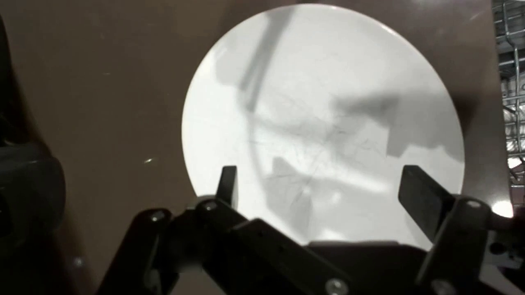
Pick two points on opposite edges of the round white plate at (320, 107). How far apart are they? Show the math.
Actual span: about 20.6 cm
Edges: (199, 66), (460, 188)
Span in the image = sqrt((460 - 199)^2 + (188 - 66)^2) = 288 px
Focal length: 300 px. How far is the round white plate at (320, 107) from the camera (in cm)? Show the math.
Depth = focal length * actual span / span in the image = 300 * 20.6 / 288 = 21.5 cm
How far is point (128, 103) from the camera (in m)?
0.302
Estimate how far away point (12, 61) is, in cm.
37.2
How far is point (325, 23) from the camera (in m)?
0.194
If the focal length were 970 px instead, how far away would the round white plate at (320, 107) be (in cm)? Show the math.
Depth = focal length * actual span / span in the image = 970 * 20.6 / 288 = 69.4 cm
